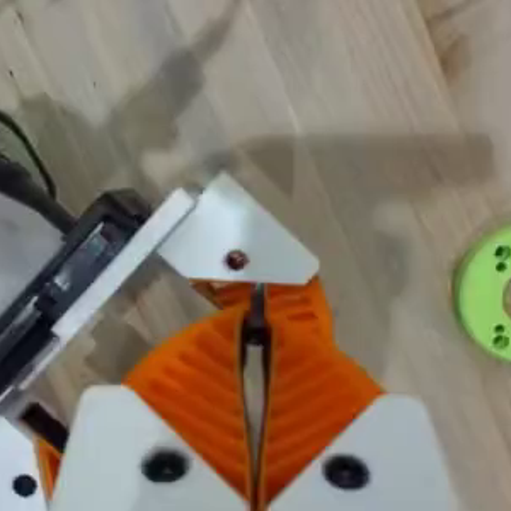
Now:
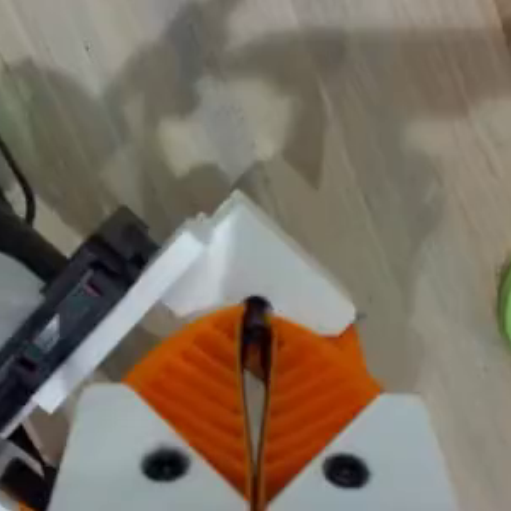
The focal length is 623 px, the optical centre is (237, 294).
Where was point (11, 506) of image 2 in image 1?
[30, 437]
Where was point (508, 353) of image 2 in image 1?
[463, 338]
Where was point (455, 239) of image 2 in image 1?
[412, 240]
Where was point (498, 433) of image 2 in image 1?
[461, 418]
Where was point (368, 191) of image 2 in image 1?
[335, 200]
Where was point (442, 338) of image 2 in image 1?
[406, 330]
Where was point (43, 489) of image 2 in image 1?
[60, 428]
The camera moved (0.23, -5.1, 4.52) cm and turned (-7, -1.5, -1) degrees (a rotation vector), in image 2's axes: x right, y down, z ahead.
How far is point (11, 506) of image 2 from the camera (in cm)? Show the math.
Match in image 1: (30, 437)
Lens distortion: small
Without the rotation = (30, 437) rotated by (7, 1.5, 1) degrees = (50, 354)
Disparity in y = 354 − 506 = -152 px
Pixels from centre = 354 − 294 = 60 px
Depth = (focal length × move down − pixels from centre × move ahead) / disparity = (623 × (-5.1) − 60 × 4.52) / (-152) = (-3177.3 − 271.2) / (-152) = -3448.5 / (-152) = 22.7 cm
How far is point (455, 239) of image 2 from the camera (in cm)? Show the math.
Match in image 1: (412, 240)
Lens distortion: small
Without the rotation = (412, 240) rotated by (7, 1.5, 1) degrees = (435, 165)
Disparity in y = 165 − 239 = -74 px
Pixels from centre = 165 − 294 = -129 px
Depth = (focal length × move down − pixels from centre × move ahead) / disparity = (623 × (-5.1) − (-129) × 4.52) / (-74) = (-3177.3 − (-583.08)) / (-74) = -2594.22 / (-74) = 35.1 cm
